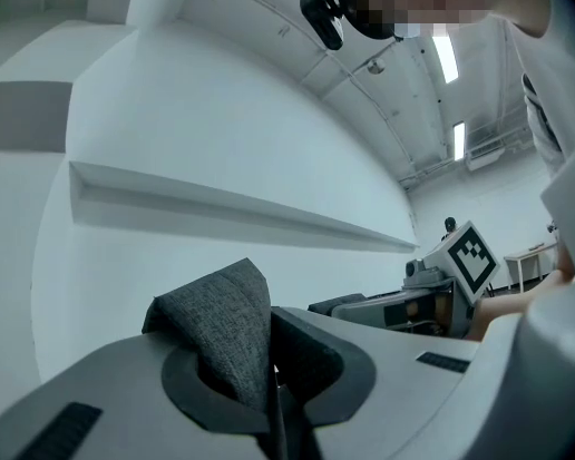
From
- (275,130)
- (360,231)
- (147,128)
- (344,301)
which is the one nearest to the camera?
(344,301)

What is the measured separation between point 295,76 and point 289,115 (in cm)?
99.2

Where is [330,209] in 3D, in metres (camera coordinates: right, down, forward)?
(0.287, -0.132, 1.120)

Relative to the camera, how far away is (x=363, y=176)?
6.125 ft

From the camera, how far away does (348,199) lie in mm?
1367

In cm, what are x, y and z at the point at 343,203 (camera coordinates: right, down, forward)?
(43.7, -20.5, 129.0)

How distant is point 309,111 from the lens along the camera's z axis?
1.45 meters

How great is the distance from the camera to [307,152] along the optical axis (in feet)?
3.77

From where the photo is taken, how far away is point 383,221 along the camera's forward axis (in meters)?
1.91

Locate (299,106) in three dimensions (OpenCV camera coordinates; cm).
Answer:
(13.9, -113.4, 135.4)

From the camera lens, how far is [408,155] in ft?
10.21

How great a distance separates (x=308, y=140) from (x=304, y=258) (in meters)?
0.88

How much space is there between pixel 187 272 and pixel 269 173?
60.5 cm

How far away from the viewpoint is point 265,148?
0.87m

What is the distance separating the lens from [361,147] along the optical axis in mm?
2276

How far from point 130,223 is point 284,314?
2.331 feet

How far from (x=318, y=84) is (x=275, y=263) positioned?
2167 millimetres

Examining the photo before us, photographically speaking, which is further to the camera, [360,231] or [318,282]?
[360,231]

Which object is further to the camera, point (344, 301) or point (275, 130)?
point (275, 130)

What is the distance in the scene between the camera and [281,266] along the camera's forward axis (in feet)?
3.04

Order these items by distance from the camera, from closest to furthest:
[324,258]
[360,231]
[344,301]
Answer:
[344,301] < [324,258] < [360,231]

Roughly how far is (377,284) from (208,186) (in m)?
1.88

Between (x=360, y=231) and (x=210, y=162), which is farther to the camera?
(x=360, y=231)
